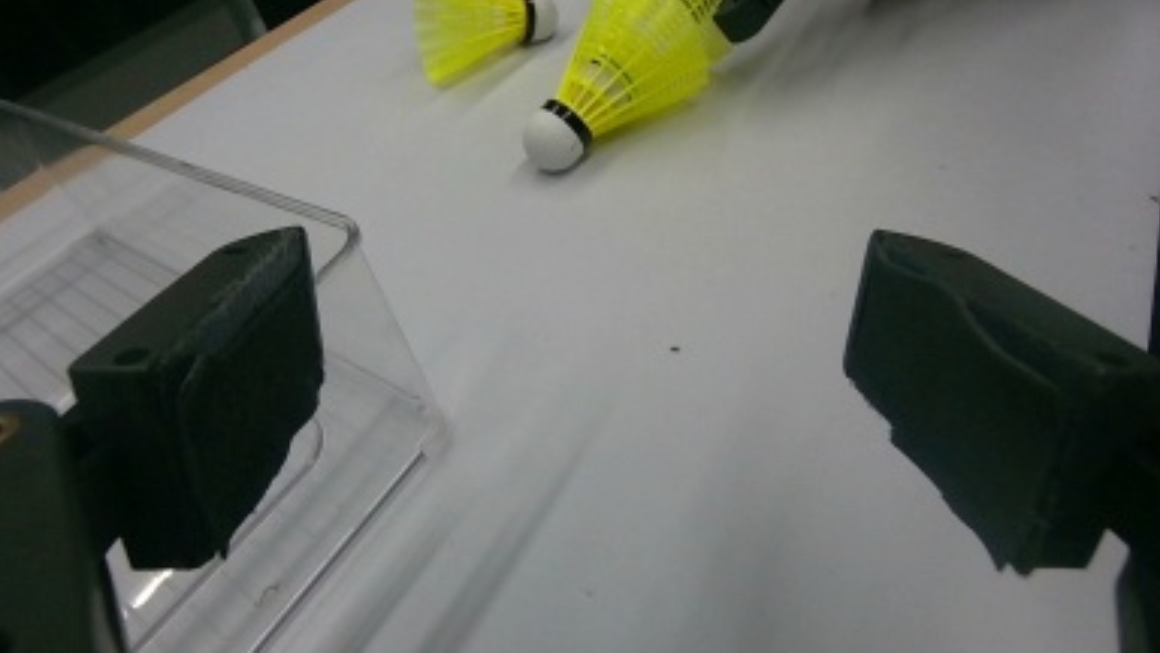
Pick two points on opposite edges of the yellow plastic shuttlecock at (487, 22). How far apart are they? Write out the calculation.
Real span ≈ 8.0 cm
Endpoints: (415, 22), (554, 22)
Span in the image = 554 - 415 = 139 px
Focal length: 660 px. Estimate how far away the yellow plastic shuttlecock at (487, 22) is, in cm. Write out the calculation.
Distance from the camera = focal length * real span / span in the image = 660 * 8.0 / 139 = 38.0 cm
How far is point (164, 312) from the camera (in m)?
0.074
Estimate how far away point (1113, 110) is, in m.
0.244
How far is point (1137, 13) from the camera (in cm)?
28.8
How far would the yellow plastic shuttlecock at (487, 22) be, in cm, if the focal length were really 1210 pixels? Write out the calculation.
Distance from the camera = focal length * real span / span in the image = 1210 * 8.0 / 139 = 69.6 cm
